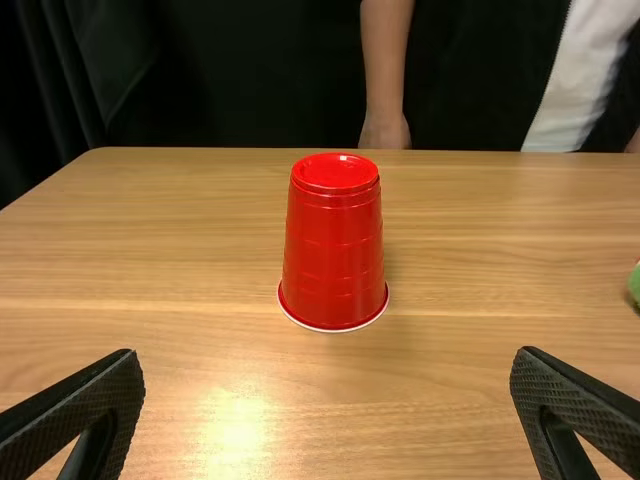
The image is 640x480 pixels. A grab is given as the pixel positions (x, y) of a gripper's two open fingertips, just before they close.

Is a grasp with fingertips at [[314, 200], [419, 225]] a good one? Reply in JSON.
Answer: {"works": false, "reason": "finger_hits_object"}

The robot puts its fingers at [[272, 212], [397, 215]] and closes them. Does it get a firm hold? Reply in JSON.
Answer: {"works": true}

